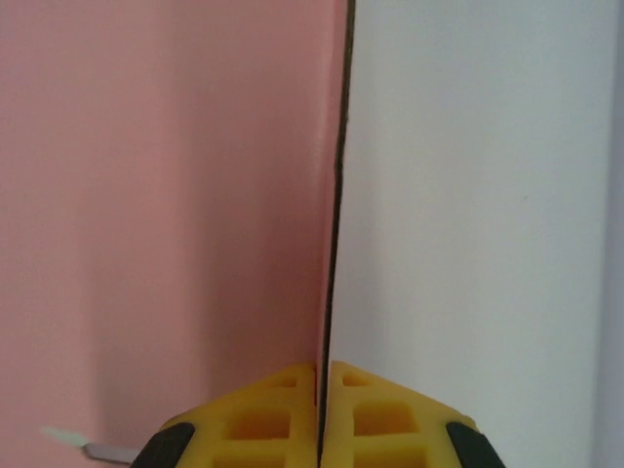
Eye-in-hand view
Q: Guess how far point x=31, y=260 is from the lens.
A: Approximately 10.8 centimeters
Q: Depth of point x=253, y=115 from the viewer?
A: Approximately 14.7 centimeters
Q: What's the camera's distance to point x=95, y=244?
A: Approximately 11.8 centimeters
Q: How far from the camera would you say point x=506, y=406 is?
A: Approximately 29.9 centimeters
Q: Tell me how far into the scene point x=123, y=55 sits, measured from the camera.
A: Approximately 11.9 centimeters
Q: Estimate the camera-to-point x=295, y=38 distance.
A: Approximately 15.6 centimeters
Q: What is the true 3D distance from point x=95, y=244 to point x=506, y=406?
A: Approximately 31.5 centimeters
